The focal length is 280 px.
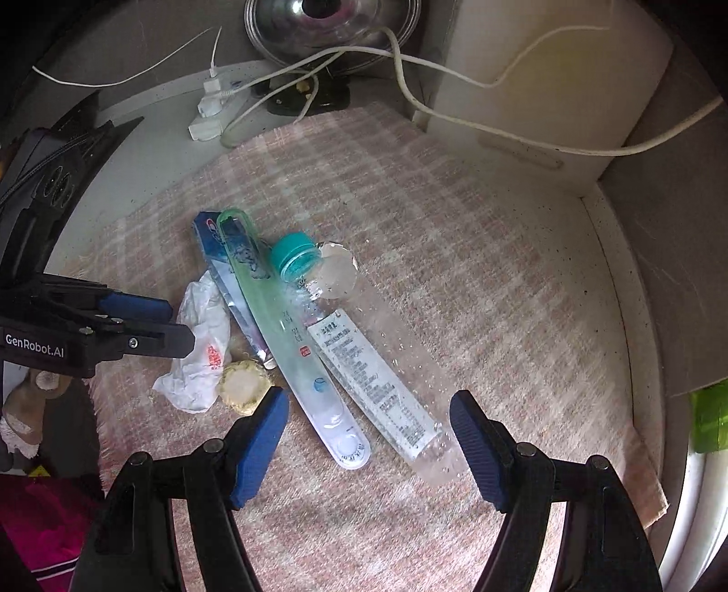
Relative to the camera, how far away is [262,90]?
0.337 m

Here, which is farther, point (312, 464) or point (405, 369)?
point (405, 369)

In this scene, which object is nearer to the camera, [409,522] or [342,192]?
[409,522]

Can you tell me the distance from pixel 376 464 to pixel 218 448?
0.133m

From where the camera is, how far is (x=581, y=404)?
0.202m

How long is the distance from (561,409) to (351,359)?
19.6 cm

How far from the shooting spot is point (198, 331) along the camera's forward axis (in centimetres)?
15.4

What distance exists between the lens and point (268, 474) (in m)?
0.165

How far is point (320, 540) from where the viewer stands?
0.470ft

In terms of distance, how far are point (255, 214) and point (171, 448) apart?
220 mm

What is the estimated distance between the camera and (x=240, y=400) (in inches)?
6.51

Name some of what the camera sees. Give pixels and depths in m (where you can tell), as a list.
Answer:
- clear green toothbrush case (291, 337)
- teal cap (293, 259): 0.177 m
- bottle (377, 369): 0.201 m
- power strip (213, 114): 0.281 m
- white board (546, 82)
- steel pot lid (328, 22)

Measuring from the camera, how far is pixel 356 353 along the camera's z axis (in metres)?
0.204

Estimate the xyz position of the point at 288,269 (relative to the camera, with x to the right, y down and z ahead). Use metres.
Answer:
(-0.052, -0.031, 0.180)

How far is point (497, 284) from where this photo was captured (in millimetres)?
236

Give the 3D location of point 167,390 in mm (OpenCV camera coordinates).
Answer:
(-125, 47, 139)

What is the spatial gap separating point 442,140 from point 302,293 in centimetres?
26.2

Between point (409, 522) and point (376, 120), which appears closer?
point (409, 522)
